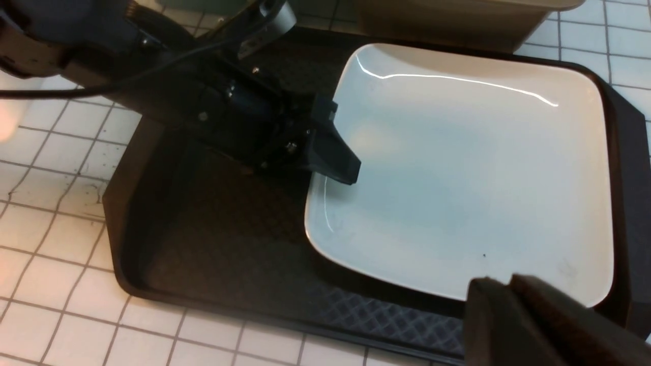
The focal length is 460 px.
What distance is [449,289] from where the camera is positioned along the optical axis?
0.366 meters

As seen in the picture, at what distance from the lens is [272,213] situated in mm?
403

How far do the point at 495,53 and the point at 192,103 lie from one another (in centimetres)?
31.9

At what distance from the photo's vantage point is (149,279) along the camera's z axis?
0.380 m

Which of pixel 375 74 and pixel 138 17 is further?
pixel 375 74

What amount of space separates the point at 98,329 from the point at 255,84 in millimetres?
229

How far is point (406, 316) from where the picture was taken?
358 millimetres

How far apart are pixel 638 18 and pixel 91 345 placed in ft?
2.067

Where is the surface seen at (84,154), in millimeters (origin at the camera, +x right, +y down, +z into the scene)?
(-236, -36, 440)

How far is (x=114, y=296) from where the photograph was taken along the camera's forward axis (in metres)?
0.376

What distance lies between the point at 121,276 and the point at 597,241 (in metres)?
0.387

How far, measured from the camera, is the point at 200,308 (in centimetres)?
36.4

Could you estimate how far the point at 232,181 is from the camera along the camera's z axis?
0.419m

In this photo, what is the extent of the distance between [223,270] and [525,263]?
247mm

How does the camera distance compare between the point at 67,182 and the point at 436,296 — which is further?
the point at 67,182

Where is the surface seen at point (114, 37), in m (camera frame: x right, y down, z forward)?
(-0.125, -0.088, 0.264)

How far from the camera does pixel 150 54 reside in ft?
0.914

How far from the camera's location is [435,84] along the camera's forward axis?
0.463m

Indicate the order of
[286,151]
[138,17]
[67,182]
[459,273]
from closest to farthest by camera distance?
1. [138,17]
2. [286,151]
3. [459,273]
4. [67,182]

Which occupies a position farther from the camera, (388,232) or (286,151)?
(388,232)

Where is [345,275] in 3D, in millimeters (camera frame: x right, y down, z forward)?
(9, 68, 375)

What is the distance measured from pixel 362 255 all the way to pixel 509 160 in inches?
6.45

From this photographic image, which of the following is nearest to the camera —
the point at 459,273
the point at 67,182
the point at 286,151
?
the point at 286,151
